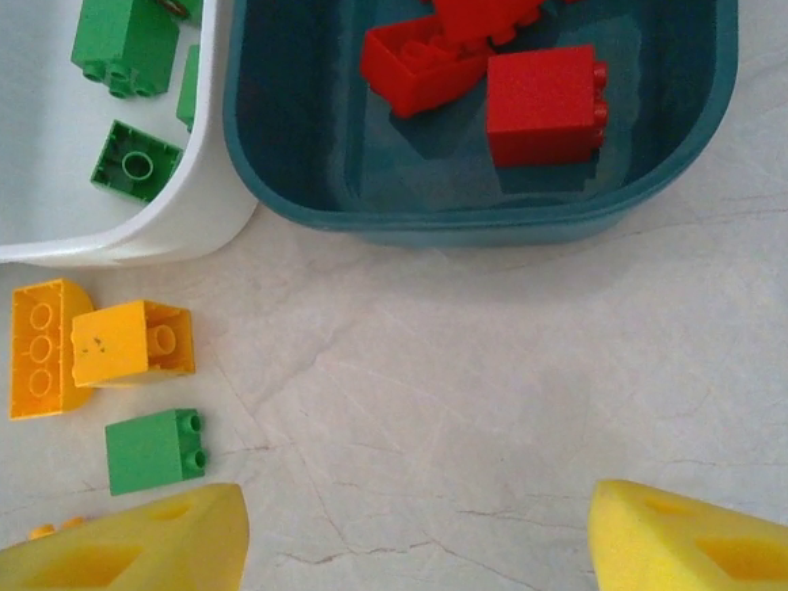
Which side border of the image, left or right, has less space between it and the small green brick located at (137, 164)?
left
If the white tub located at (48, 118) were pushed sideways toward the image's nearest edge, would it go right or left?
left
